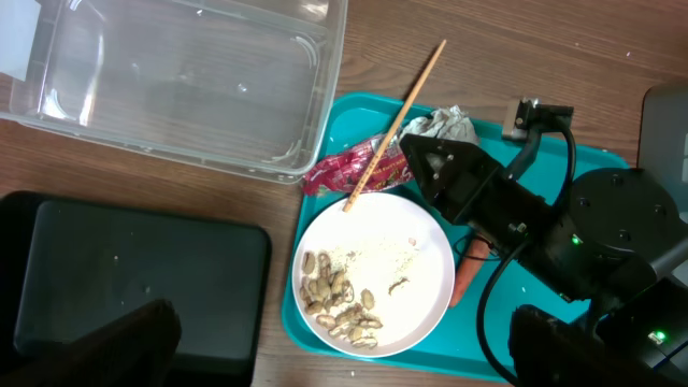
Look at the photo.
(1) If a robot sorting these two by position mixed up its rule and ordered them right-to-left instead of left-to-right, which comes first, the red wrapper at (335, 173) or the carrot at (469, 268)?
1. the red wrapper
2. the carrot
Solution: 2. the carrot
(2) Sweeping a sheet leftward across the whole view, which ends up covered first: the red wrapper at (335, 173) or the carrot at (469, 268)?
1. the red wrapper
2. the carrot
Solution: 2. the carrot
